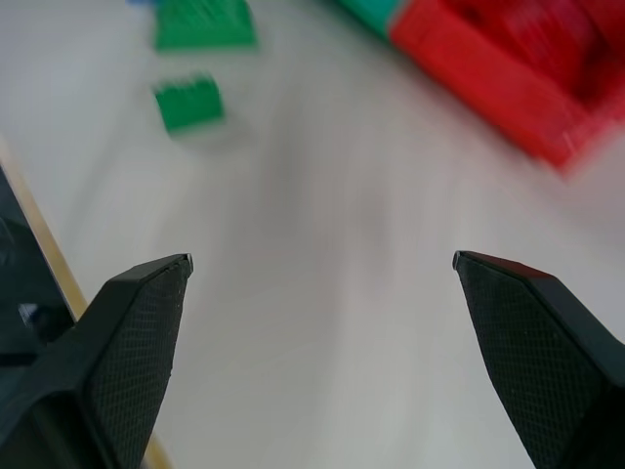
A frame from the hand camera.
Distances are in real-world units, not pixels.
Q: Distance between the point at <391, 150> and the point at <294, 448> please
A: Close to 0.147 m.
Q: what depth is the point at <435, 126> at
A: The depth is 0.214 m.
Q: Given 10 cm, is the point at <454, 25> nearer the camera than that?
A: No
